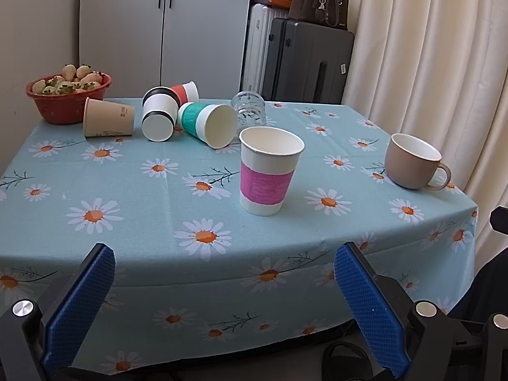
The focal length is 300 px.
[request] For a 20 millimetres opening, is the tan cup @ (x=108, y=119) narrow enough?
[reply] no
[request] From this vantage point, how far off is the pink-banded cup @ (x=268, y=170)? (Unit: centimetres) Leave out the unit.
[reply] 32.0
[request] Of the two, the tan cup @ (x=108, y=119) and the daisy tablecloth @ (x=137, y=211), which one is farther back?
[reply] tan cup
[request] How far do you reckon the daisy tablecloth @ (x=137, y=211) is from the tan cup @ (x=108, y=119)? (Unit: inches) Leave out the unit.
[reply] 8.0
